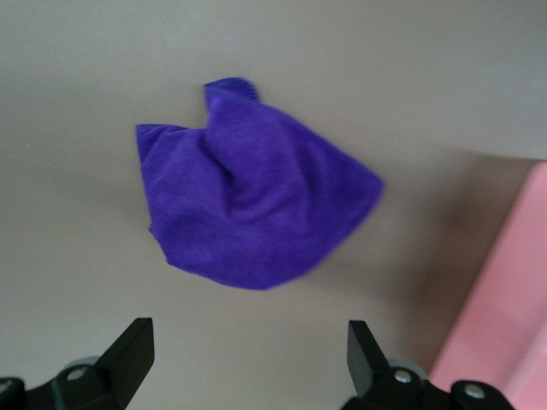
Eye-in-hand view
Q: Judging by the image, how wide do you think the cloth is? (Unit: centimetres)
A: 20.7 cm
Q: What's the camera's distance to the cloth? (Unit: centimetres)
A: 28.7 cm
